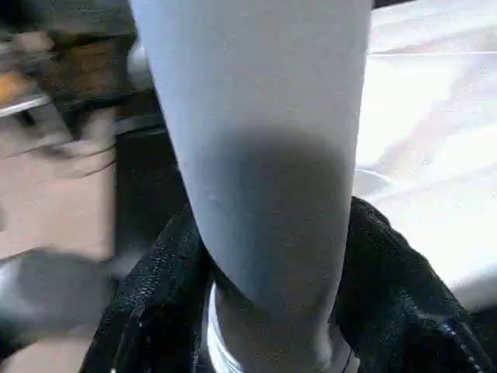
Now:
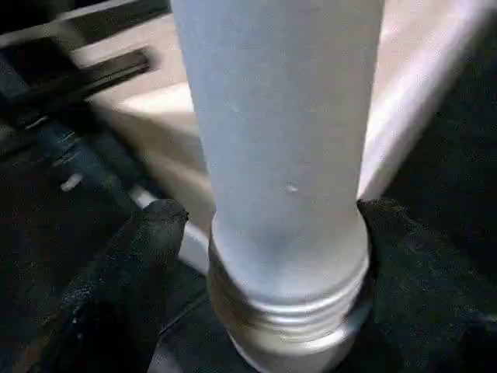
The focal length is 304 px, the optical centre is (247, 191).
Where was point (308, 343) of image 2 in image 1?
out of view
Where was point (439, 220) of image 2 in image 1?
out of view
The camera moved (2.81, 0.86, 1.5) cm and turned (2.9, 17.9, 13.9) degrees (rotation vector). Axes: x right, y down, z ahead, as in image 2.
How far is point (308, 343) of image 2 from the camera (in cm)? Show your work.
Same point in image 1: out of view, so can't triangulate
Estimated depth ≈ 7.9 cm
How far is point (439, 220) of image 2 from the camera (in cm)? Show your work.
Same point in image 1: out of view, so can't triangulate
Estimated depth ≈ 15.8 cm
